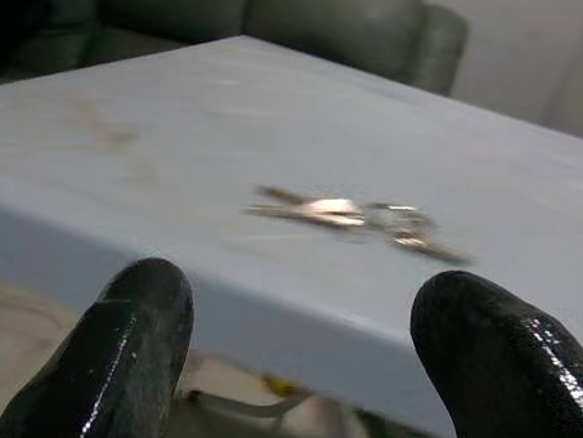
* **deeper object, the point at x=263, y=334 vs the point at x=55, y=159:** the point at x=55, y=159
* **lens-to-point at x=241, y=61 distance:** 72.9 cm
* **the point at x=153, y=119 z distance from camera:** 39.1 cm
* **farther from viewpoint the point at x=288, y=217 vs the point at x=25, y=184:** the point at x=288, y=217
* **straight-line distance the point at x=240, y=275 to the point at x=153, y=119:** 21.1 cm
* **estimated depth of the point at x=240, y=275:** 22.3 cm
* **range the point at x=241, y=61 to the point at x=263, y=334:** 57.8 cm
